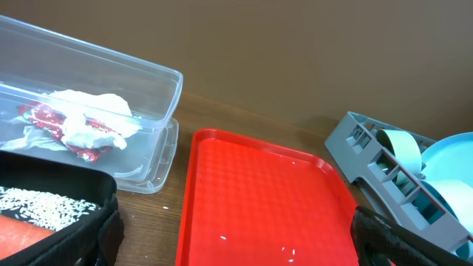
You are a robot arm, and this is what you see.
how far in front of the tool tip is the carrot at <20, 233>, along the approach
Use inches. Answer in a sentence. The forward distance from the fingertips along the tool axis to the carrot at <20, 233> is 2.5 inches.
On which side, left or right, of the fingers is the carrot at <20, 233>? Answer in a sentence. Relative to the gripper, the carrot at <20, 233> is on the left.
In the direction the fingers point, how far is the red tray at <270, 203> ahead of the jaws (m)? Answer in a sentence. Looking down the gripper's axis, the fingertips are behind the red tray at <270, 203> by 0.207 meters.
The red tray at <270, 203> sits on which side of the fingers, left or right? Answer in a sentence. With the gripper as reference, the red tray at <270, 203> sits to the right.
